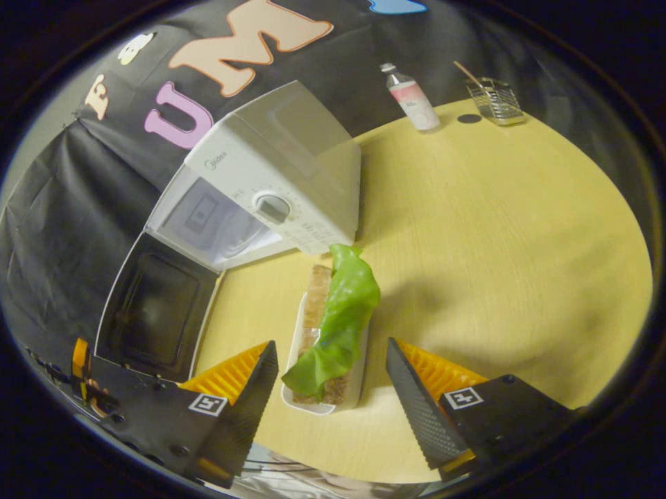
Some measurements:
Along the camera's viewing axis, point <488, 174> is 22.4 centimetres out.
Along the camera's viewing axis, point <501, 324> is 14.2 centimetres out.
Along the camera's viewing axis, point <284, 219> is 25.2 centimetres out.
